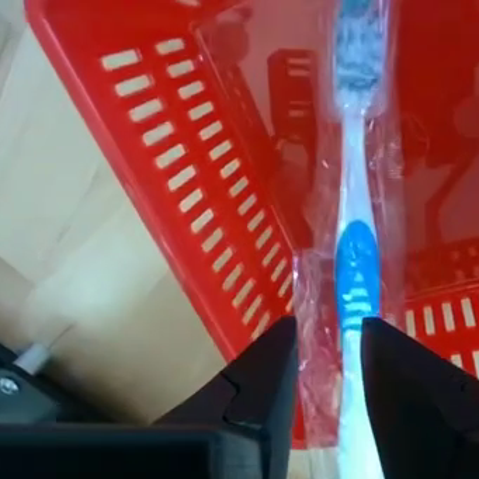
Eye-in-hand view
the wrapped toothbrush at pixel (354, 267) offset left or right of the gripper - right by 1 centimeter
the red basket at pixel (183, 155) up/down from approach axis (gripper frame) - up by 4 centimeters
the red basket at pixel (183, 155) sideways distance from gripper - left by 4 centimeters
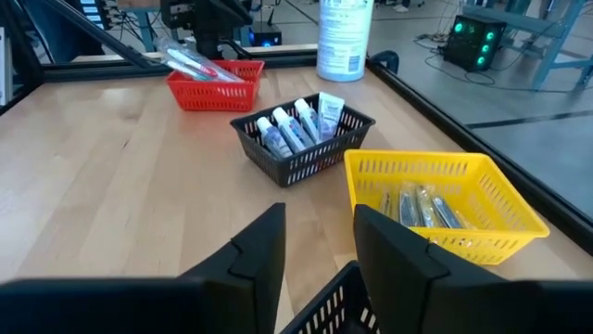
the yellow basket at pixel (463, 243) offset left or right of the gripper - right by 13 centimeters
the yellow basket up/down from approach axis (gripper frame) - down by 9 centimeters
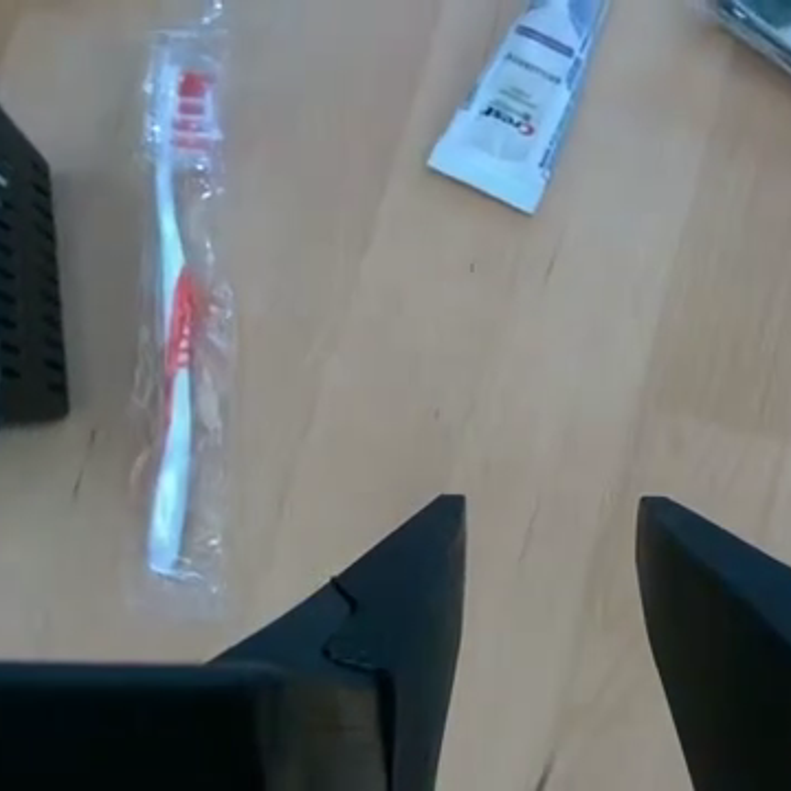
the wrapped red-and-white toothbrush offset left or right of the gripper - left by 10 centimeters
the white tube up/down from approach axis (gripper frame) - up by 7 centimeters
